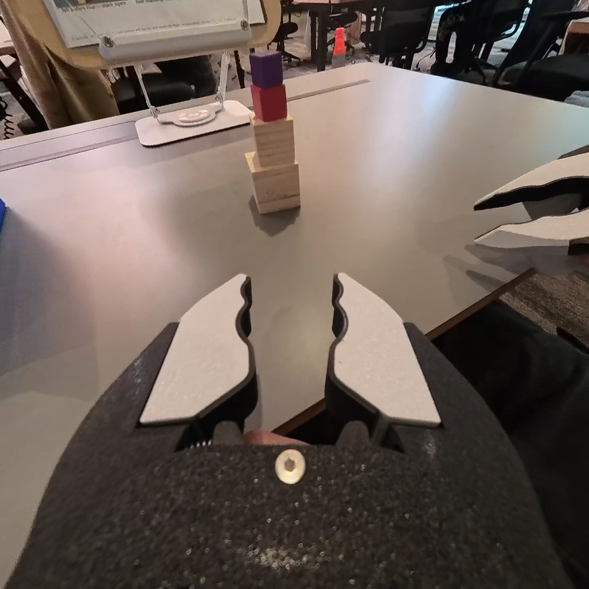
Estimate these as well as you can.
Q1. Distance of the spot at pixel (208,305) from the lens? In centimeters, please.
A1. The range from the camera to the spot at pixel (208,305) is 10.1 cm.

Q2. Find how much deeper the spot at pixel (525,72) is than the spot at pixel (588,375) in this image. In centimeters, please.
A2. Taking the spot at pixel (588,375) as the reference, the spot at pixel (525,72) is farther away by 121.7 cm.

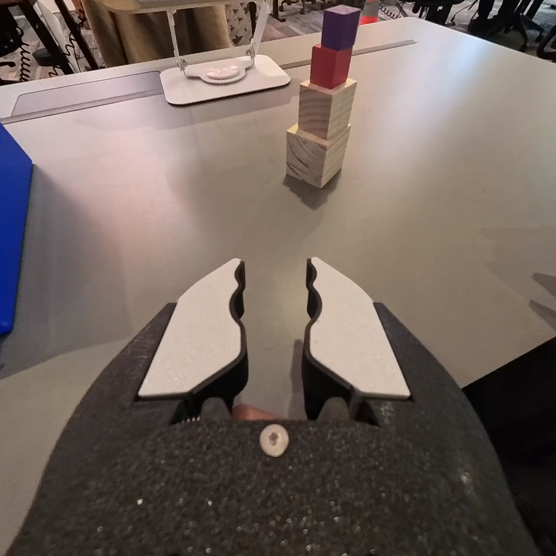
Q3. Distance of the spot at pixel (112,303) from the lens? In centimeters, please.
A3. The range from the camera to the spot at pixel (112,303) is 20.2 cm.

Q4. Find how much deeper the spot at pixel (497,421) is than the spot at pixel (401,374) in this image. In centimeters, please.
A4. Taking the spot at pixel (401,374) as the reference, the spot at pixel (497,421) is farther away by 17.7 cm.

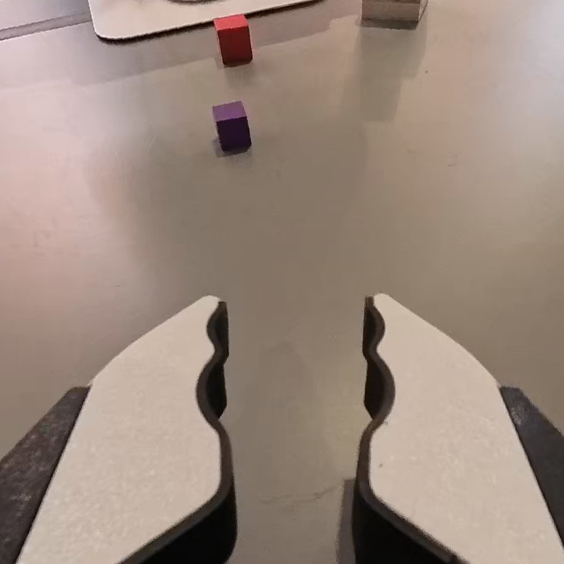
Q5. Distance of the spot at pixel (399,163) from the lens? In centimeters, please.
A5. The range from the camera to the spot at pixel (399,163) is 30.0 cm.

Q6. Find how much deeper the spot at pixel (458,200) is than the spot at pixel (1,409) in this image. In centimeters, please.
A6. Taking the spot at pixel (1,409) as the reference, the spot at pixel (458,200) is farther away by 6.7 cm.

